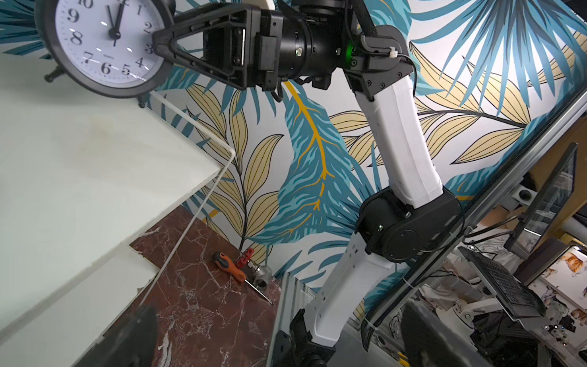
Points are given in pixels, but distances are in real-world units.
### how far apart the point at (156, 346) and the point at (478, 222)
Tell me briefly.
~31.4 inches

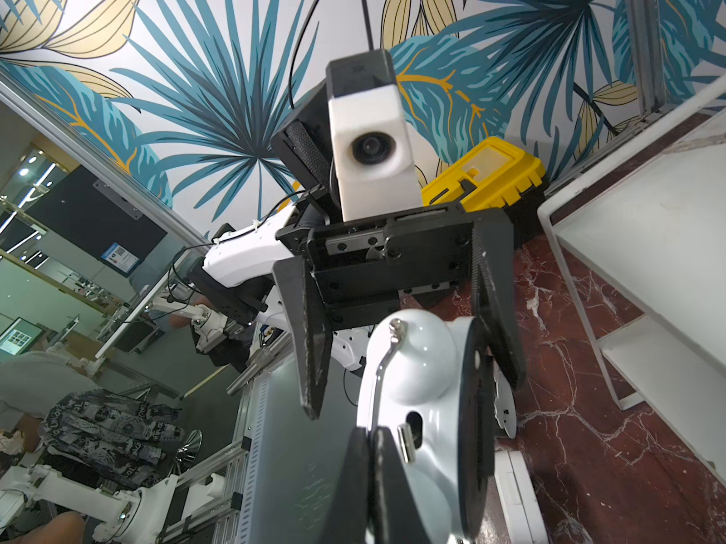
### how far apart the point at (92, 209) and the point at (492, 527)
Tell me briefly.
~39.1 inches

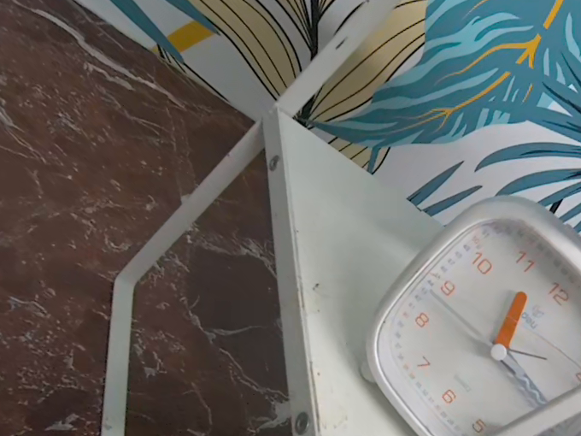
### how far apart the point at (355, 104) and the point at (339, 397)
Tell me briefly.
~19.6 inches

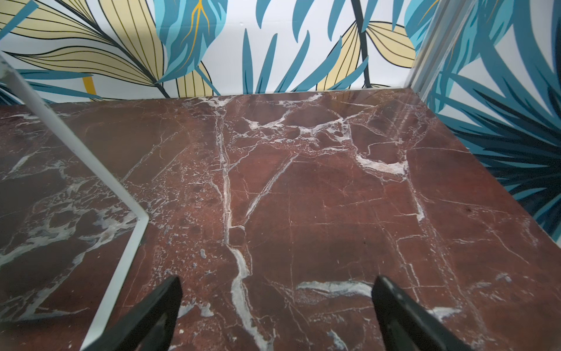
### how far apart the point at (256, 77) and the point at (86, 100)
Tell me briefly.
~14.8 inches

